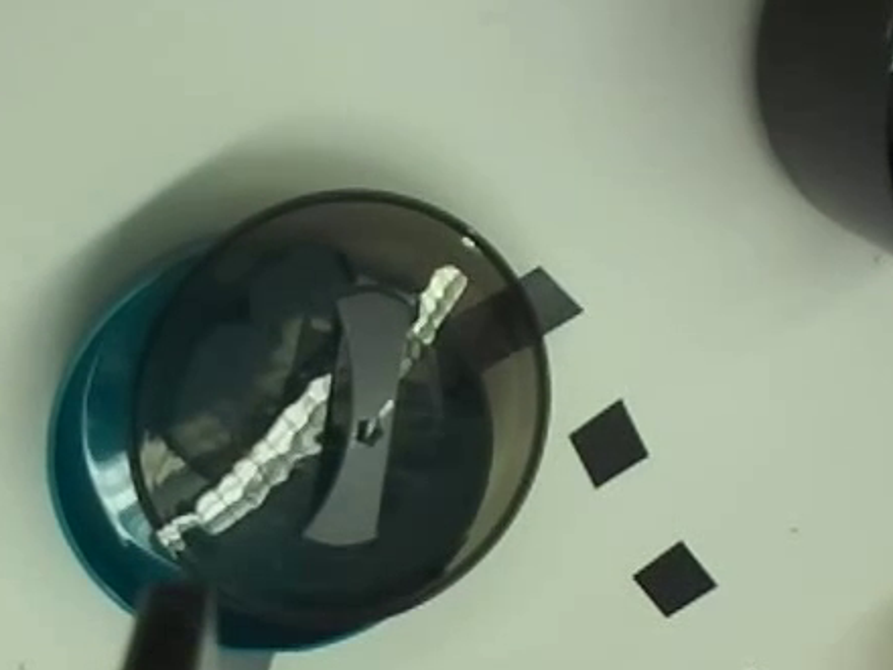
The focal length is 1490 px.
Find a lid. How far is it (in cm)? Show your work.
Location: (346, 364)
Edge pixels: (186, 277), (494, 541)
Apparent size = √((494 − 186)² + (541 − 277)²) = 406 px
Actual size ≈ 10.9 cm
Depth = focal length × actual size / apparent size = 1490 × 10.9 / 406 = 40.0 cm
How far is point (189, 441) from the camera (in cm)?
37.0
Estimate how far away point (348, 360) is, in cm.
36.9
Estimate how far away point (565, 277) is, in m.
0.400
